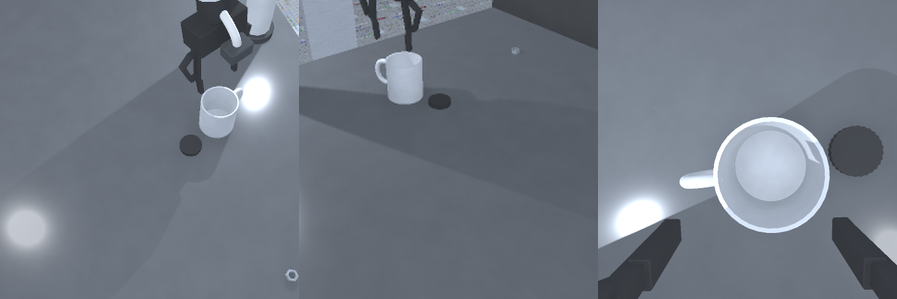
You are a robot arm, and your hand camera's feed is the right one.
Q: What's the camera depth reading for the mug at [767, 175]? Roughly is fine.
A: The mug at [767, 175] has a depth from the camera of 24 cm.
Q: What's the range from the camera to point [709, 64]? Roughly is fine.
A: The depth at point [709, 64] is 25 cm.
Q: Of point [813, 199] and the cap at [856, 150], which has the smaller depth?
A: Point [813, 199] and the cap at [856, 150] differ in depth, and the closer of them is point [813, 199].
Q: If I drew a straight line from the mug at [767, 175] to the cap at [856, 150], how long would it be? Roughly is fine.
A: The segment joining the mug at [767, 175] and the cap at [856, 150] has a length of 9 cm.
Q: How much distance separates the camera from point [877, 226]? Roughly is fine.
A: From the lens, point [877, 226] is about 24 cm away.
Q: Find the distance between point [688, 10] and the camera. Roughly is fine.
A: In this image, the depth of point [688, 10] is roughly 25 cm.
